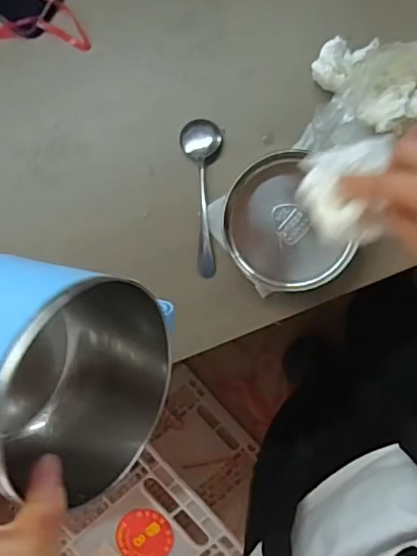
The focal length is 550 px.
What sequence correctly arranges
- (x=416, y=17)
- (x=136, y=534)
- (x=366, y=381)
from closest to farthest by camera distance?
(x=416, y=17)
(x=366, y=381)
(x=136, y=534)

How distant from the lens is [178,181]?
57.2 centimetres

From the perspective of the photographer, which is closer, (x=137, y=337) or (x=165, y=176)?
(x=137, y=337)

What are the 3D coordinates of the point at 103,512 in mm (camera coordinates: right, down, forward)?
(-170, 386, 898)

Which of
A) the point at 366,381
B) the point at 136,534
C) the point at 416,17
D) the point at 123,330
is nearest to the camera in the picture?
the point at 123,330

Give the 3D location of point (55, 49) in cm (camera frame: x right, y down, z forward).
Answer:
(-15.5, -23.1, 59.4)

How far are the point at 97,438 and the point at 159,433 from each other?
104.2 cm

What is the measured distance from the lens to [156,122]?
58.1 cm

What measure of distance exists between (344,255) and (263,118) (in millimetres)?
161

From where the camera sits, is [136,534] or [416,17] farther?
[136,534]

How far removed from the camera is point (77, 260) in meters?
0.589

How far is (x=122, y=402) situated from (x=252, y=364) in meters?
1.004

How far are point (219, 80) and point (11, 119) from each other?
0.221 metres

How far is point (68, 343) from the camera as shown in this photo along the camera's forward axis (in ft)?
1.305

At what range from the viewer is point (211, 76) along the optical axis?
576mm

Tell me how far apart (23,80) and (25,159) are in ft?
0.262

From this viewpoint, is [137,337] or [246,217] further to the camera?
[246,217]

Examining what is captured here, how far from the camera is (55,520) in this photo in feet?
0.941

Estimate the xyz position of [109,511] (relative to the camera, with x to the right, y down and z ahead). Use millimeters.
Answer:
(-160, 383, 897)

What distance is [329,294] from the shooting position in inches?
21.71

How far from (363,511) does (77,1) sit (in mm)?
546

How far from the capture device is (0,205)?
60.7 centimetres

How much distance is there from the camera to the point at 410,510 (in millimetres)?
346
